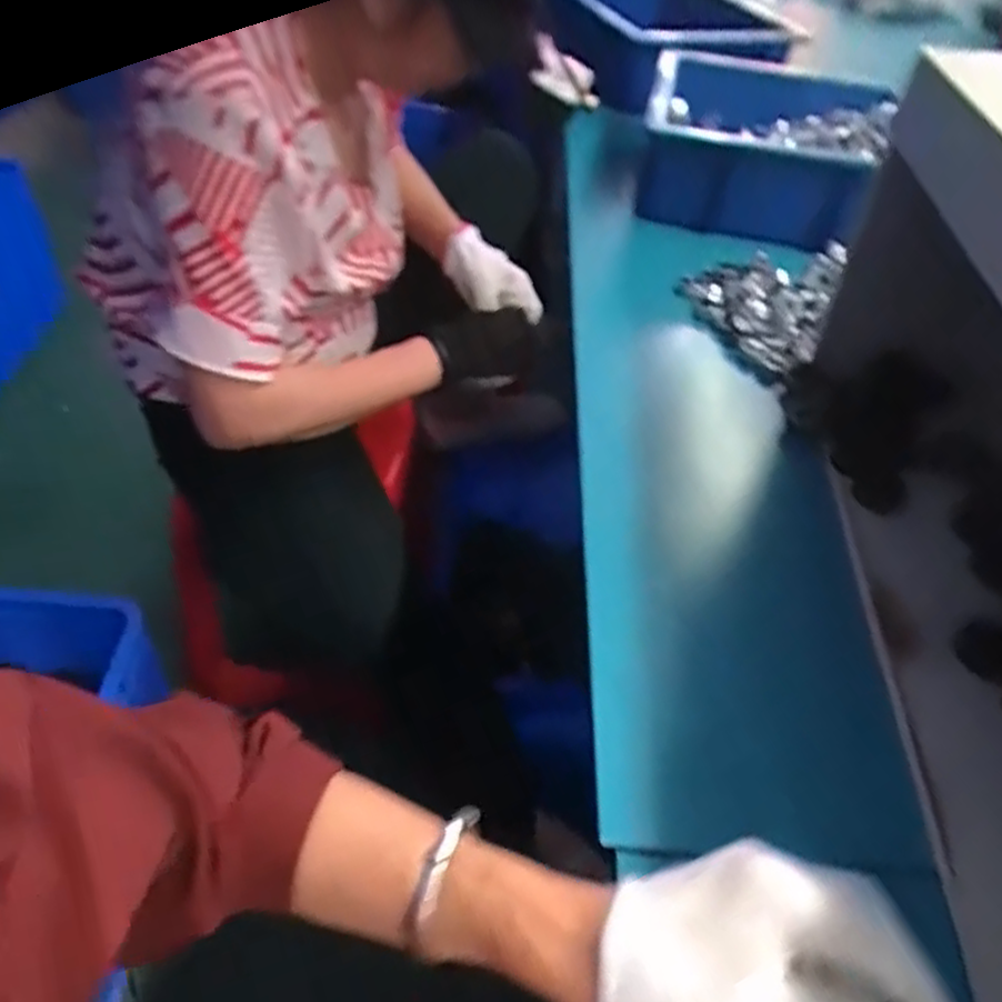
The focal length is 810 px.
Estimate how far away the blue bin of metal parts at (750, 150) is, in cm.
99.9
